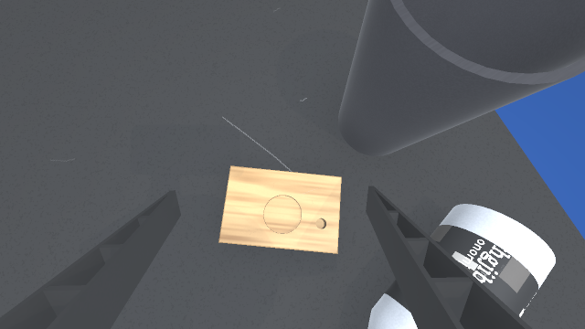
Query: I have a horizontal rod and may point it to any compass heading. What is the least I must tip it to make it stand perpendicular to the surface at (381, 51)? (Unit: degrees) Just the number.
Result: 5
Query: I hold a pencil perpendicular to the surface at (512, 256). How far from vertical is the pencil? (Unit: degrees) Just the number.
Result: 10
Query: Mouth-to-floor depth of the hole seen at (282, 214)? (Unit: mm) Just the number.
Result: 4
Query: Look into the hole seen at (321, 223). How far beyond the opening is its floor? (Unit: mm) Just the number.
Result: 8
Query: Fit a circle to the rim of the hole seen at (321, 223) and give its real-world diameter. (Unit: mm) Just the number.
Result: 6
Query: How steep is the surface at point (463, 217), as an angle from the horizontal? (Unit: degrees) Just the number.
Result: 71
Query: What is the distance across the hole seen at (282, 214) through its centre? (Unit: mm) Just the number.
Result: 21
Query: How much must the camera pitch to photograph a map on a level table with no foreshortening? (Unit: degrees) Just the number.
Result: 14
